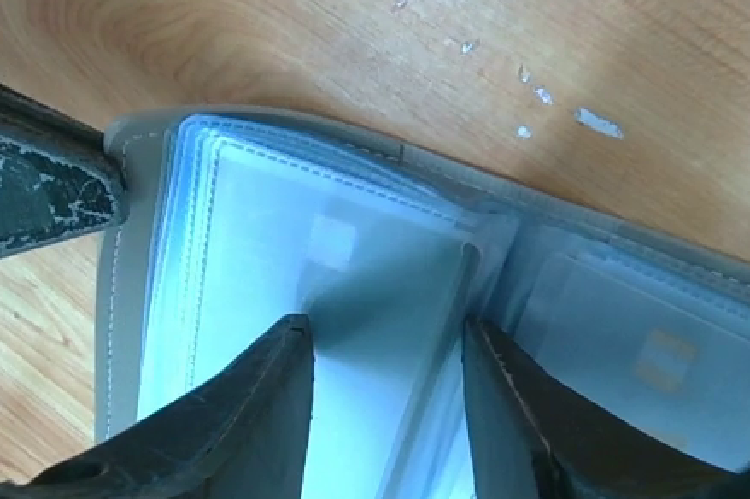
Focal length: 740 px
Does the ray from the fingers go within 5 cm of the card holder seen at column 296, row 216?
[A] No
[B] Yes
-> [B]
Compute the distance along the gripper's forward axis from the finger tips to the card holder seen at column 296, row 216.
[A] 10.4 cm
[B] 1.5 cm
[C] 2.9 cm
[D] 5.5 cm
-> [B]
